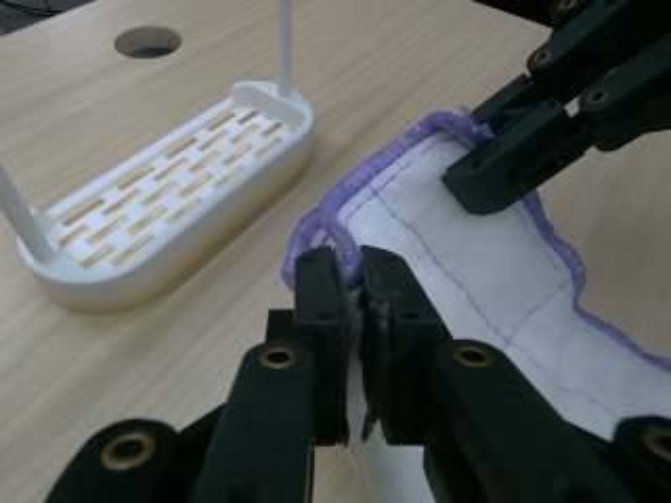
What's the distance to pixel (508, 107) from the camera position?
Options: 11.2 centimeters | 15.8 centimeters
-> 15.8 centimeters
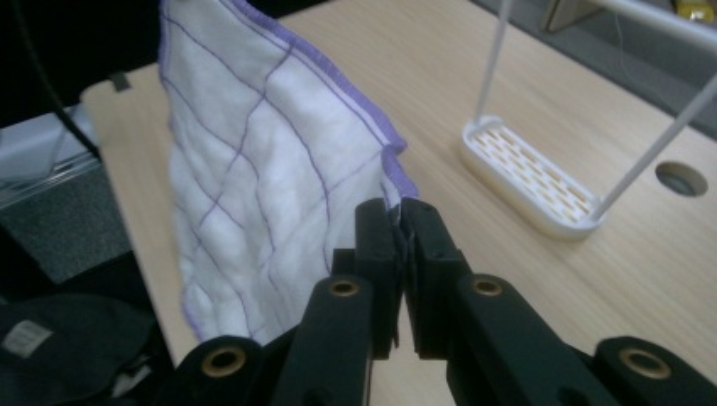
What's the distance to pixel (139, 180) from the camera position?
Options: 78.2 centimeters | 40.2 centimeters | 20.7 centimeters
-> 40.2 centimeters
